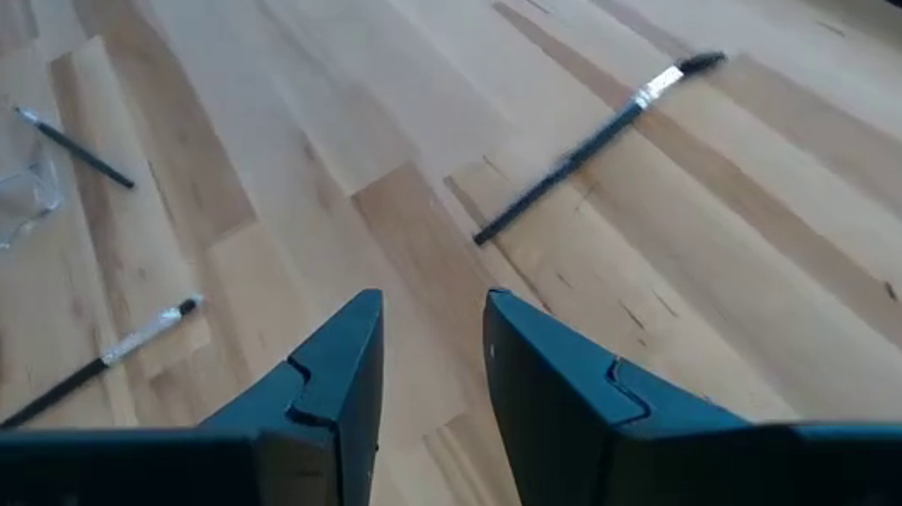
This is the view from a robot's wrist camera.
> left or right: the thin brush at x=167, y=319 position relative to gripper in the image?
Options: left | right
left
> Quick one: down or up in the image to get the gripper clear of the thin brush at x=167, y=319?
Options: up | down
up
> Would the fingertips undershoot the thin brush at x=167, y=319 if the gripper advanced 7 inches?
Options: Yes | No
No
